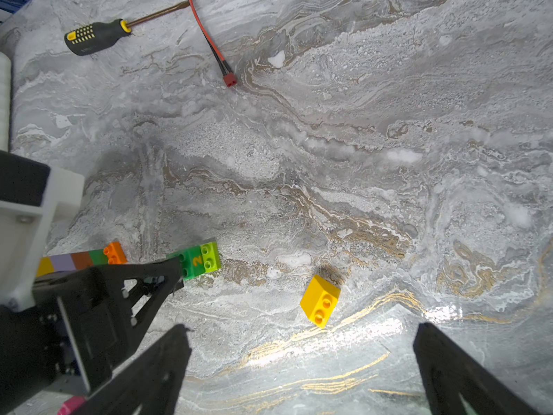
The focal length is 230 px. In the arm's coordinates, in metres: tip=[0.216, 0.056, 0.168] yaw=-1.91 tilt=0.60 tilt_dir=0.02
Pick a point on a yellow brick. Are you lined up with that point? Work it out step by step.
Yellow brick: pixel (319, 299)
Where the gripper would land if lowered vertically: (341, 270)
Gap right in the image ≈ -0.019 m
Gap up in the image ≈ -0.022 m
Image right, in the arm's axes = (cos(yaw), sin(yaw)) = (cos(-1.91), sin(-1.91)) = (-0.333, -0.943)
Image up, in the arm's axes = (-sin(yaw), cos(yaw)) = (0.943, -0.333)
Move = gap right * image right + gap up * image up = -0.019 * (-0.333, -0.943) + (-0.022) * (0.943, -0.333) = (-0.014, 0.025) m
Goal = tip + move = (0.216, 0.056) + (-0.014, 0.025) = (0.202, 0.081) m
Distance to move = sqrt((-0.014)^2 + 0.025^2) = 0.029 m
Lined up (within 0.02 m)? 0.029 >= 0.02, so no
